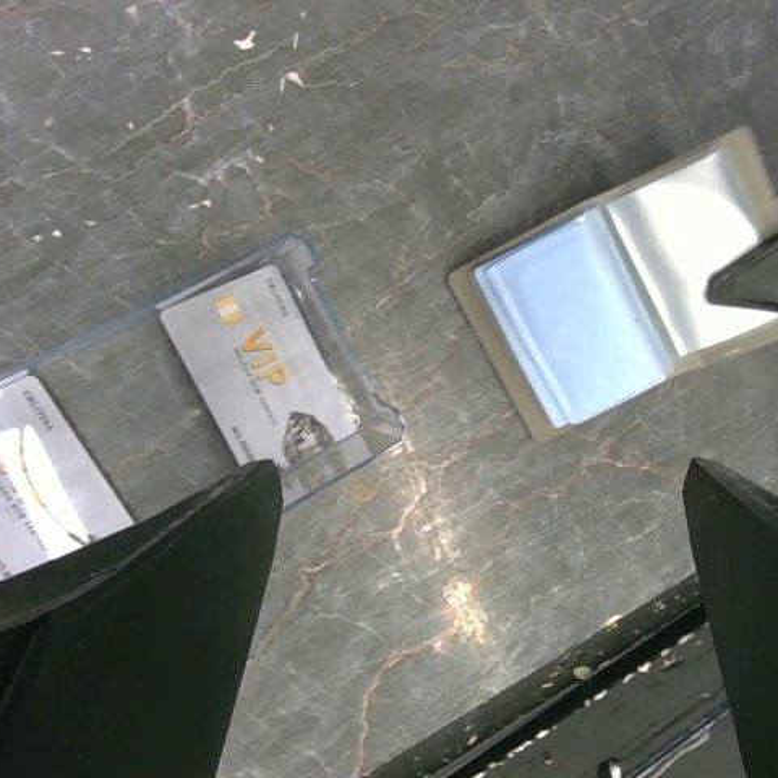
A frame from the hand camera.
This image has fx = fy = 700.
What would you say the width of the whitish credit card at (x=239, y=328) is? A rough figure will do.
Approximately 5 cm.

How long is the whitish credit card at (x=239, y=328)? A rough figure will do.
Approximately 9 cm.

